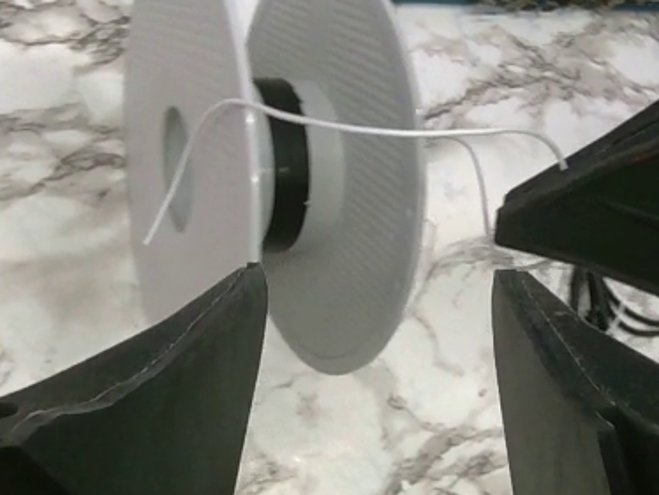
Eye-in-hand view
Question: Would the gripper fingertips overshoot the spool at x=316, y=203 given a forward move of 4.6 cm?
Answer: nope

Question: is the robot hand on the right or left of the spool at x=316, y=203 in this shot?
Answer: right

